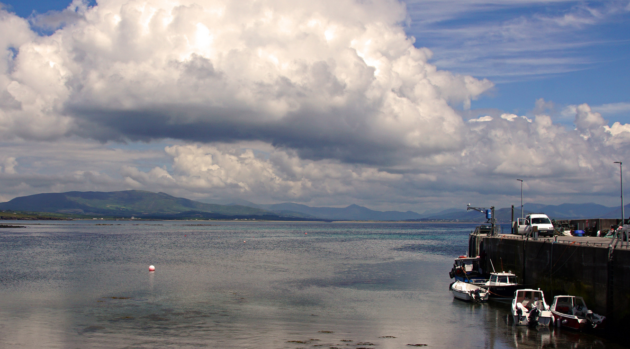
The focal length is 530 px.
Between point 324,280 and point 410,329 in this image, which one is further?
point 324,280

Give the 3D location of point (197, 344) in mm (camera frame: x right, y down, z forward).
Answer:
(-5237, 7554, 23122)

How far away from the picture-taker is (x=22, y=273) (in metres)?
51.2

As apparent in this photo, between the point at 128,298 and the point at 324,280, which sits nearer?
the point at 128,298

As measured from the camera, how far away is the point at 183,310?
3240cm

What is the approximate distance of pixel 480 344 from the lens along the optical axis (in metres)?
24.7

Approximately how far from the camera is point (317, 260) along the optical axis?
75.5m

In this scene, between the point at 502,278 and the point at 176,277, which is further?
the point at 176,277

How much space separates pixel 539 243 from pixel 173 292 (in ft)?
90.3

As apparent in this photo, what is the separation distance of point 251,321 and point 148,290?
50.8 feet

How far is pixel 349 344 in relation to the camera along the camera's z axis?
23939 millimetres

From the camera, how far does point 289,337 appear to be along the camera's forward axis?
25.0 m

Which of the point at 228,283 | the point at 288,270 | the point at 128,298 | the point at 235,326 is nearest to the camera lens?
the point at 235,326

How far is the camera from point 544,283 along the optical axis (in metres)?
37.6

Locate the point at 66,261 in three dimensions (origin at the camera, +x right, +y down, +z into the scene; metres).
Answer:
(-31.99, 11.28, 66.30)

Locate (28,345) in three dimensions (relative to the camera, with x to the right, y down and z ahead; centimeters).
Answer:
(-1236, 742, 2202)

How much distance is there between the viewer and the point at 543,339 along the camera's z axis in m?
25.9

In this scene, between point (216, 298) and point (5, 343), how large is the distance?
1662 cm

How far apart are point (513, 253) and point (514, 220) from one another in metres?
23.3

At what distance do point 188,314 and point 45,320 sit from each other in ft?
25.7

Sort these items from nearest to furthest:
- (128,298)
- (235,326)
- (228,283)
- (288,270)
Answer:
1. (235,326)
2. (128,298)
3. (228,283)
4. (288,270)

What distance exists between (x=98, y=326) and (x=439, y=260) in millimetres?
57487

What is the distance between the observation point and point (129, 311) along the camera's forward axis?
31391 mm
